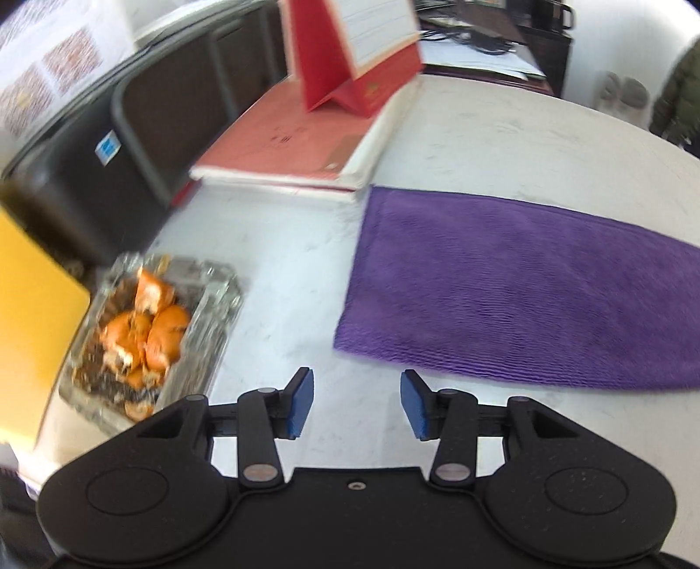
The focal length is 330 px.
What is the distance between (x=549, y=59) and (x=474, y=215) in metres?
1.53

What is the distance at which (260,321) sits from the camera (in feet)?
0.73

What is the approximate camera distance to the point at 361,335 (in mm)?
200

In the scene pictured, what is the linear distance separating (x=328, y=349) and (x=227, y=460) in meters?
0.10

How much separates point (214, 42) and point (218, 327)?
29.7cm

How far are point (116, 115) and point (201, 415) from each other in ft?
0.85

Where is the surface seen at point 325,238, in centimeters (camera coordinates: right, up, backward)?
(-2.4, 4.6, -25.2)

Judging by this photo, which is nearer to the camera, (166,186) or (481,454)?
(481,454)

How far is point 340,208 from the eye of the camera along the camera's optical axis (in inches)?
10.50

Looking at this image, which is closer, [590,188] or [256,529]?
[256,529]

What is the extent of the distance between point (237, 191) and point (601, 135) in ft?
1.48

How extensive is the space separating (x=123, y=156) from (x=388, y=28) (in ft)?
0.96

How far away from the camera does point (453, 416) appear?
0.09 metres

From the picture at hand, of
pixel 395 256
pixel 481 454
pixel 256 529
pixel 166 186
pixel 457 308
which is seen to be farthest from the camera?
pixel 166 186

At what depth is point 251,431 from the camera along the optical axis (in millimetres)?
78

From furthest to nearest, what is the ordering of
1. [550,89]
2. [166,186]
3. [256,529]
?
[550,89], [166,186], [256,529]

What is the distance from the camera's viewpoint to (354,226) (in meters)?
0.26

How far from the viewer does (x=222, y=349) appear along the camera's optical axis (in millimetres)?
213

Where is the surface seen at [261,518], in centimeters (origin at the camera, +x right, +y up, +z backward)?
(-1.7, -3.9, -4.6)

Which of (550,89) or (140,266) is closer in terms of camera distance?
(140,266)

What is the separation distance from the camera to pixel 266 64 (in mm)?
337

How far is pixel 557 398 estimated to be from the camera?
6.50 inches

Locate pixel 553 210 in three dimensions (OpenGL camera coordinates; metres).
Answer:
(0.168, 0.074, -0.235)
